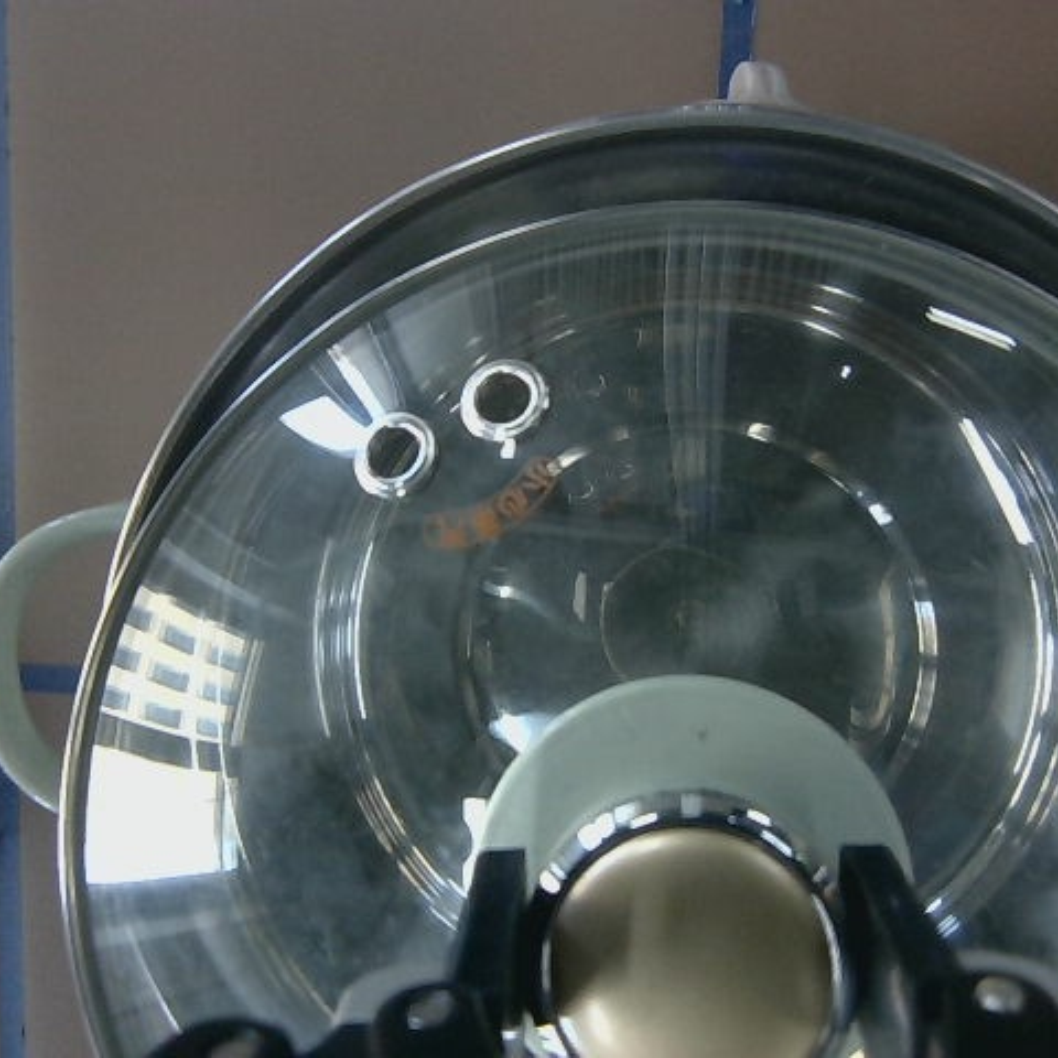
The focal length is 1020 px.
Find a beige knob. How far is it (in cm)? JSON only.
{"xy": [691, 942], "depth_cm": 13.2}
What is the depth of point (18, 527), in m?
0.343
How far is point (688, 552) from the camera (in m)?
0.220
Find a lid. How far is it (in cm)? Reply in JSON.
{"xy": [278, 737], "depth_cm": 21.7}
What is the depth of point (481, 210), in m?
0.189
